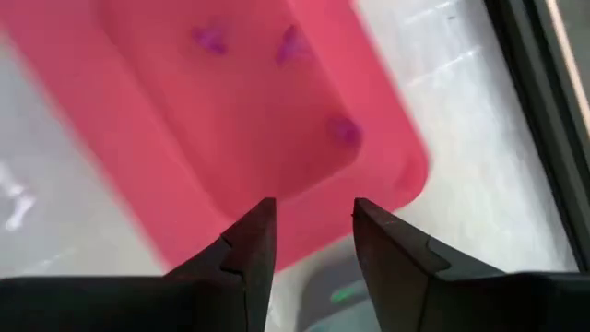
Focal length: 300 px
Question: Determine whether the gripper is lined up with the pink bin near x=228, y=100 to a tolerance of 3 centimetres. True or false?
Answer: false

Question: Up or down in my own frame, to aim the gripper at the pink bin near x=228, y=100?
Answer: up

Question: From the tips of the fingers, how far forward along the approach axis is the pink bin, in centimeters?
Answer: 9.1 centimetres

